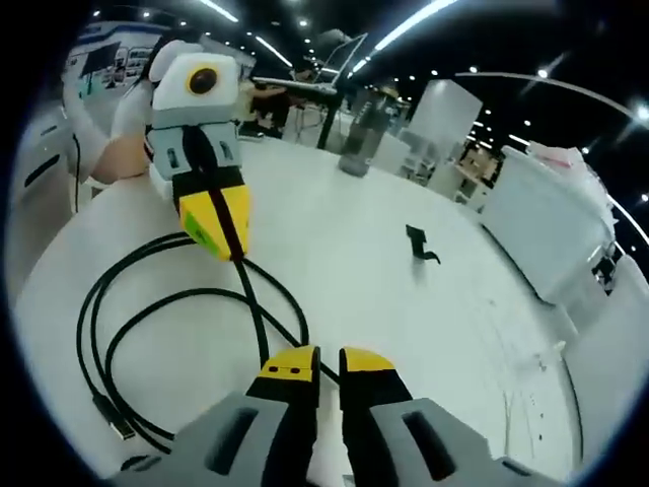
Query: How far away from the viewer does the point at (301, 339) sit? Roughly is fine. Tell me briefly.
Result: That's 14 cm.
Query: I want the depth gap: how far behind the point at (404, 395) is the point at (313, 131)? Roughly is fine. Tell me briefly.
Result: Just about 161 cm.
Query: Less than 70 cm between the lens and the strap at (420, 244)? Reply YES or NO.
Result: YES
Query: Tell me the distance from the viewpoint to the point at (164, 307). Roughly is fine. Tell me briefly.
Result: Maybe 11 cm.
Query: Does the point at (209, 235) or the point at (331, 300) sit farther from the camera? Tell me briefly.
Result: The point at (331, 300) is further away.
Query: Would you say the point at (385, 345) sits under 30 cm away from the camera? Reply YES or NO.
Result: YES
